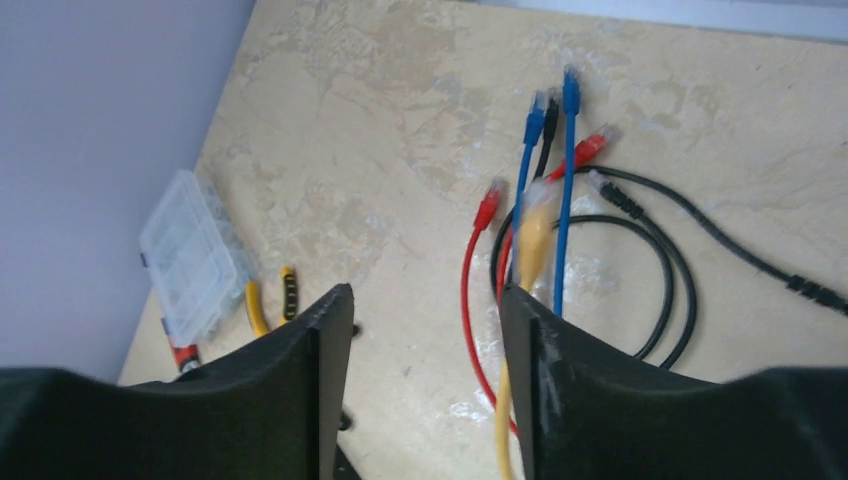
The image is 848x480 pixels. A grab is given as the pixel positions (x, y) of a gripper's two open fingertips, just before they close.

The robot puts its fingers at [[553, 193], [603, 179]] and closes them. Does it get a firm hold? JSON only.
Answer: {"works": true}

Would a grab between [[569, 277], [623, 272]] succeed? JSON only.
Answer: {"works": false, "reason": "finger_hits_object"}

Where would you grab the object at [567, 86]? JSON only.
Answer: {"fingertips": [[559, 183], [597, 179]]}

